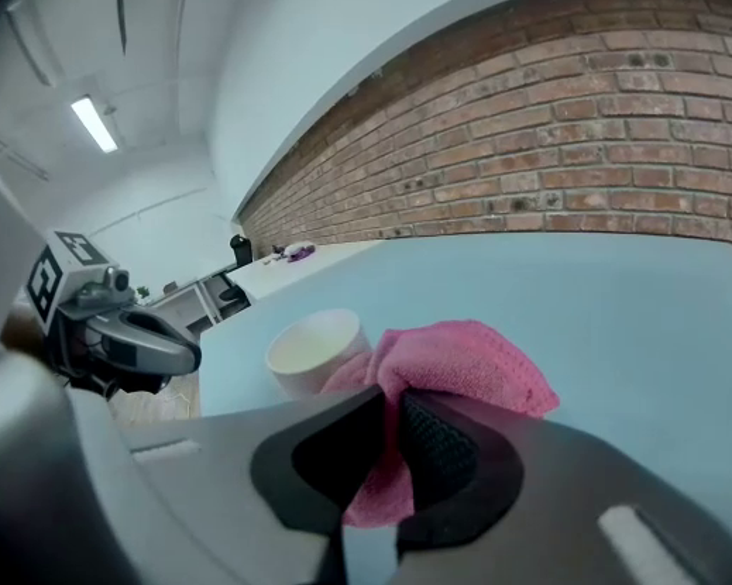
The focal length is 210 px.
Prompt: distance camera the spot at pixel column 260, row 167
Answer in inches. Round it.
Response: 54 inches

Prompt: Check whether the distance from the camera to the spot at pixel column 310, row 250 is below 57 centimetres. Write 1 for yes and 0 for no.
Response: 0

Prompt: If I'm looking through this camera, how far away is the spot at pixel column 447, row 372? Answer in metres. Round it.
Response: 0.09 metres

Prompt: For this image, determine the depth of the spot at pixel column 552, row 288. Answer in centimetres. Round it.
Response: 24 centimetres

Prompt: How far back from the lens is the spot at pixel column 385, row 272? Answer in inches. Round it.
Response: 21 inches

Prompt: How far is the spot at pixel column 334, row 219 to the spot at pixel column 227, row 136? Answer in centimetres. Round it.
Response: 183 centimetres

